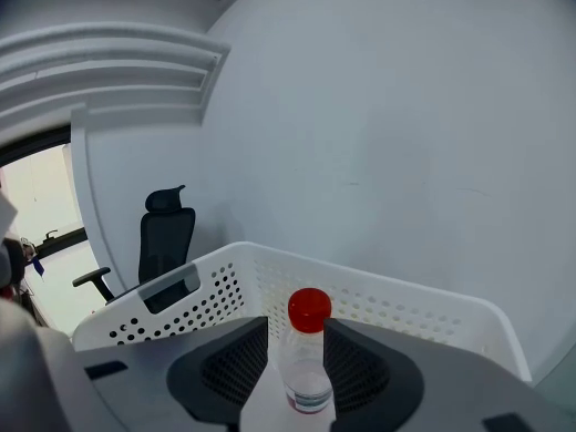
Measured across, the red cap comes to 0.027 meters.
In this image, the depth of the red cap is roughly 0.103 meters.
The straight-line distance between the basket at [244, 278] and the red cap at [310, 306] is 0.199 meters.
